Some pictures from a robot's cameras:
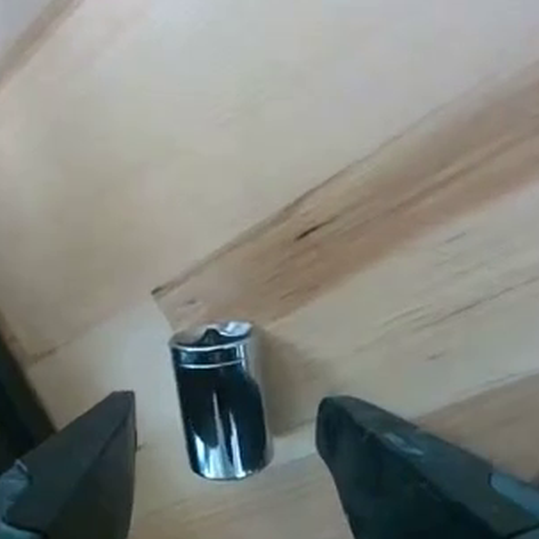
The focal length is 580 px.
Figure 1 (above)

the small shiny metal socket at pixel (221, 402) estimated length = 1.1 inches
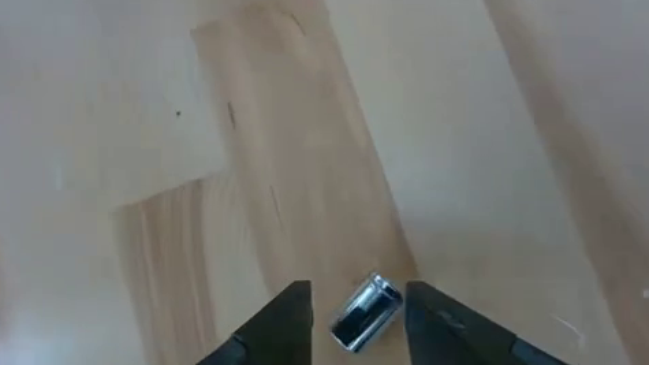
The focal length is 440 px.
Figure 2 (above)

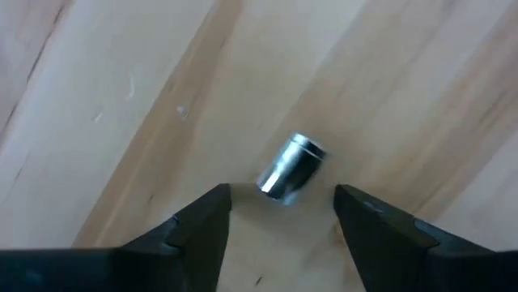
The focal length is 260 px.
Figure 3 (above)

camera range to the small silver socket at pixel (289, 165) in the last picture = 3.9 inches
